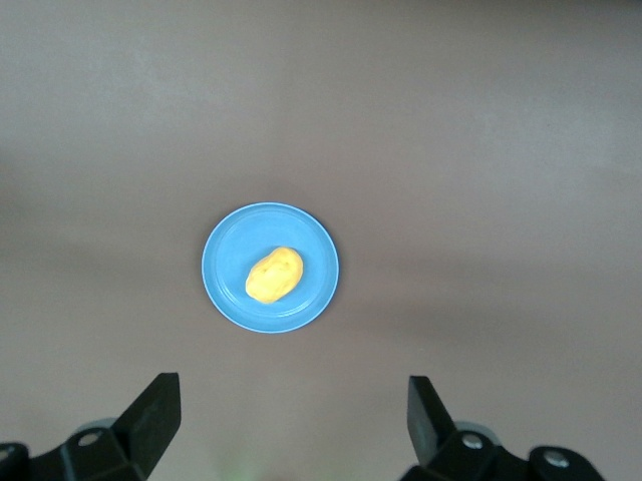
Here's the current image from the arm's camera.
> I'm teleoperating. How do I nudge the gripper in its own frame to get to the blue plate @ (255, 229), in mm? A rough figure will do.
Left: 85 mm / up: 30 mm / forward: 414 mm.
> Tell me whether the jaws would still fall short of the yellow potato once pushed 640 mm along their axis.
No.
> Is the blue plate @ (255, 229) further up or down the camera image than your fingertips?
Up.
